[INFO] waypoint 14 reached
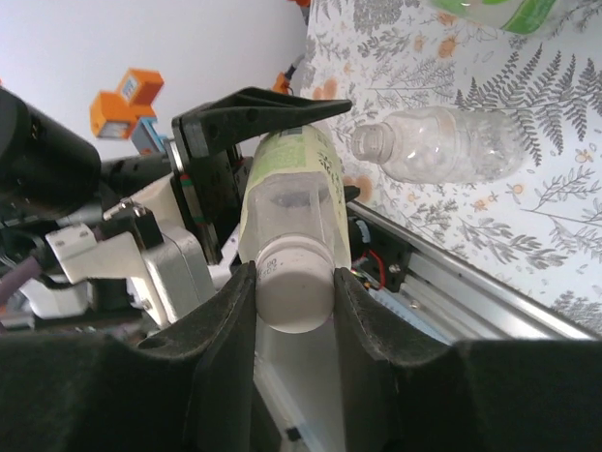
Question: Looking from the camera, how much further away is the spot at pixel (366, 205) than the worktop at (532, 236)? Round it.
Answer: 21 cm.

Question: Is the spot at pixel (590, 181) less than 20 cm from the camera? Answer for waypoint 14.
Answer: No.

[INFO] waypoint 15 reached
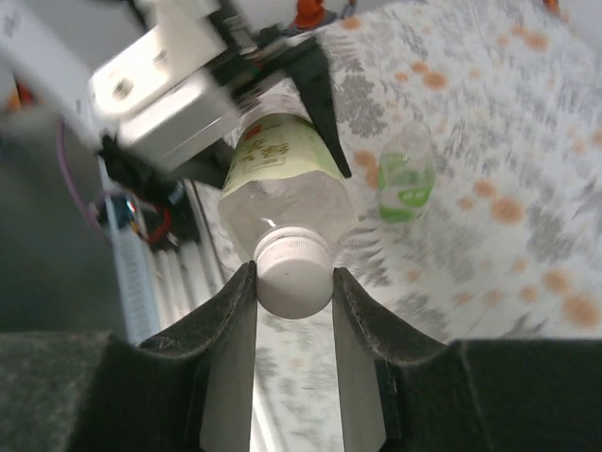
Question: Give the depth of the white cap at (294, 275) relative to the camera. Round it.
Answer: 14 cm.

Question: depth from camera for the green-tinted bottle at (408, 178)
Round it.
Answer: 42 cm.

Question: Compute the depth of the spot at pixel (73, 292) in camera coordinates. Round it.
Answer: 51 cm.

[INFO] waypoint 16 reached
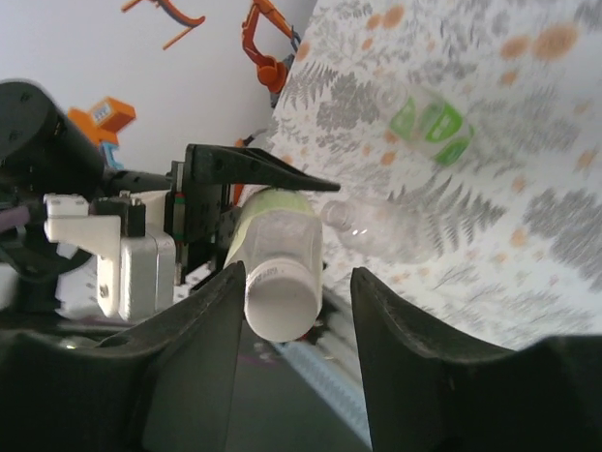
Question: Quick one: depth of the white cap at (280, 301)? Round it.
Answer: 15 cm.

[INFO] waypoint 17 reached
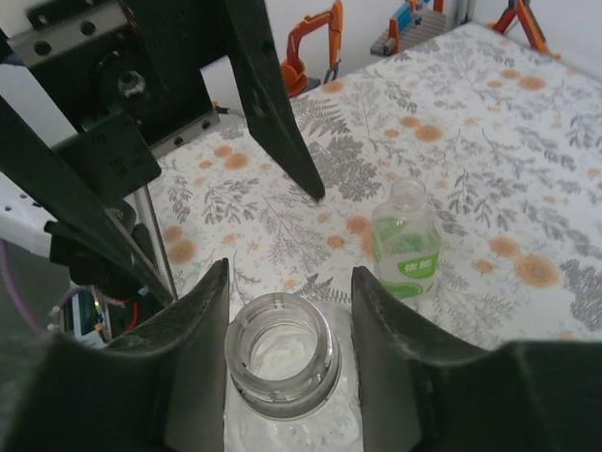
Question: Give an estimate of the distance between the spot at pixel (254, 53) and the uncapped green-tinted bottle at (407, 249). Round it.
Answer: 22 cm.

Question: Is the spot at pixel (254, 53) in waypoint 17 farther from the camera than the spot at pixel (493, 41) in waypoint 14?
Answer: No.

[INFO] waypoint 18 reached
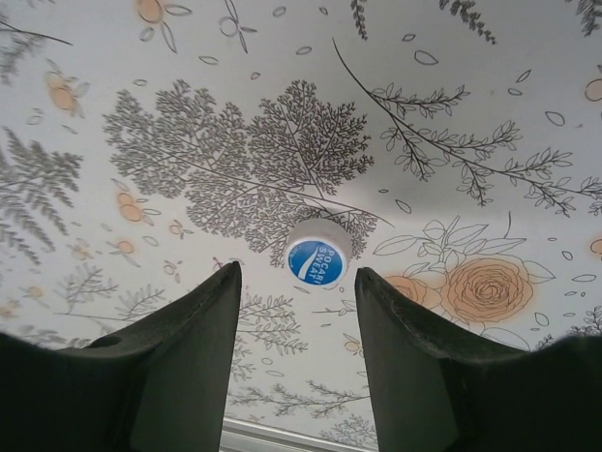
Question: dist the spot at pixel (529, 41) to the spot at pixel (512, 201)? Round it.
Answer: 6 cm.

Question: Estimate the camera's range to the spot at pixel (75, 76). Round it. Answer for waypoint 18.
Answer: 16 cm.

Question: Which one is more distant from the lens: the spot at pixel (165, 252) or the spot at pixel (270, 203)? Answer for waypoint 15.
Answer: The spot at pixel (165, 252).

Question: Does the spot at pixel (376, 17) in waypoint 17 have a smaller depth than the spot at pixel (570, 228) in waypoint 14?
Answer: No.

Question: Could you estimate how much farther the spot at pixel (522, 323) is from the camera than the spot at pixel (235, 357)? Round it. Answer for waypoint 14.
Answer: 26 cm.

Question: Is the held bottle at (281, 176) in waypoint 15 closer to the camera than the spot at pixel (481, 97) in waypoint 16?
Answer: Yes.

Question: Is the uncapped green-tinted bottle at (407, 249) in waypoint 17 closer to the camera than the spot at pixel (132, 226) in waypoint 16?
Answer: No.

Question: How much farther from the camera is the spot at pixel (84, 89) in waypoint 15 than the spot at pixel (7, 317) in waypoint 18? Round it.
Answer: 14 cm.

